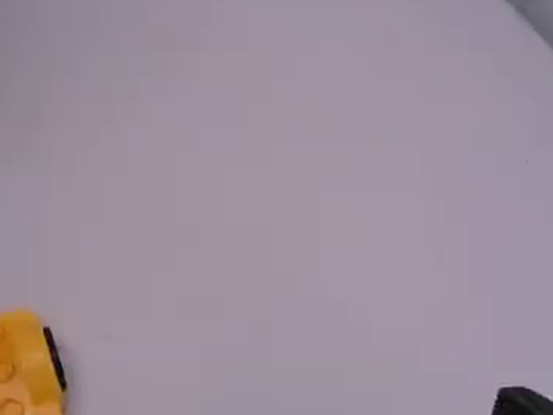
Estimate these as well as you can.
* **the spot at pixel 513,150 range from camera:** 0.373 m.
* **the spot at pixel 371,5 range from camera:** 0.414 m.
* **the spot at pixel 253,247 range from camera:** 0.298 m.
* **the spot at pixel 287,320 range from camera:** 0.283 m.
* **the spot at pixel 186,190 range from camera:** 0.306 m.
